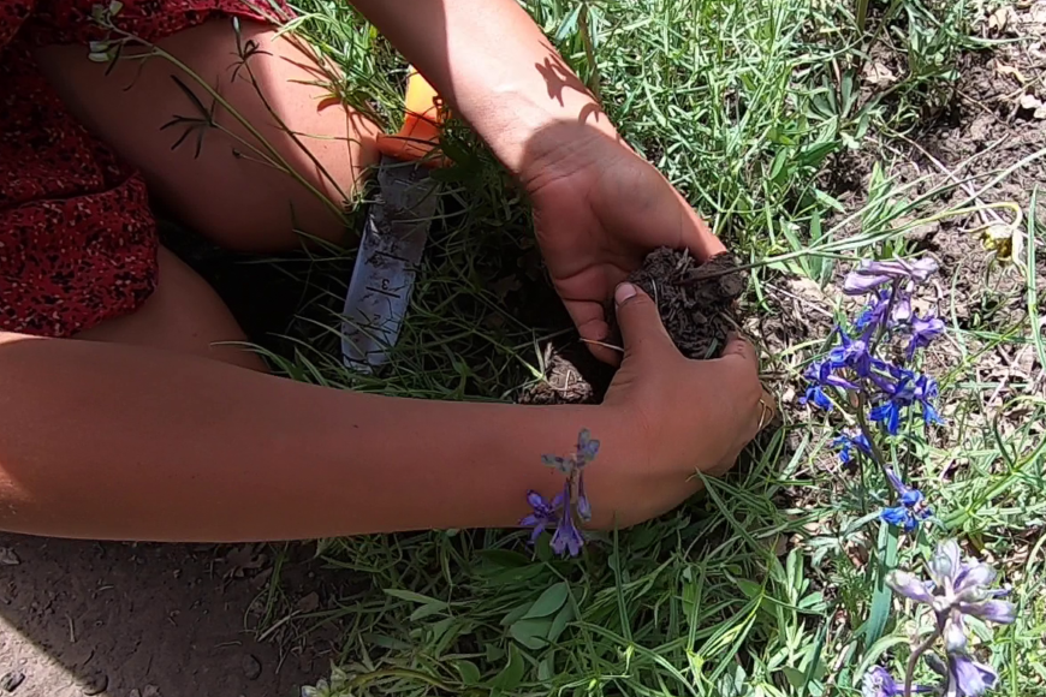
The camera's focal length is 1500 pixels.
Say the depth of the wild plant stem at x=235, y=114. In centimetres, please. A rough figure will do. Approximately 60 centimeters.
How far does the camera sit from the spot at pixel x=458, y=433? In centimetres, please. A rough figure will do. Approximately 54 centimeters.
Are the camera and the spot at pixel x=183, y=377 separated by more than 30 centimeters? Yes.
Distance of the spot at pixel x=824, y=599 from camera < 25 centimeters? No.
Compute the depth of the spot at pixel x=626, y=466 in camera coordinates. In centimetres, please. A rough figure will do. Approximately 55 centimeters.
